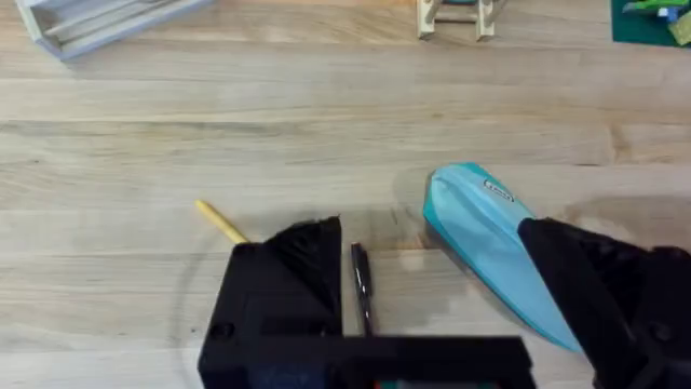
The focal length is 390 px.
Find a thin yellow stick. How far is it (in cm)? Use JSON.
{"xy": [214, 216], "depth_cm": 39.8}
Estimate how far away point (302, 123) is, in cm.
42.4
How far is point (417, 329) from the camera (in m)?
0.404
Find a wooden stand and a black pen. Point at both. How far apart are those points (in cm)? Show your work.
Wooden stand: at (483, 21), depth ≈ 43.3 cm
Black pen: at (358, 254), depth ≈ 40.0 cm
Gap in the image plane ≈ 28.7 cm
Depth gap = 43.3 - 40.0 = 3.3 cm
Straight-line distance = √(gap in the image plane² + depth gap²) = √(28.7² + 3.3²) = 28.9 cm
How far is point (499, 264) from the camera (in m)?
0.370
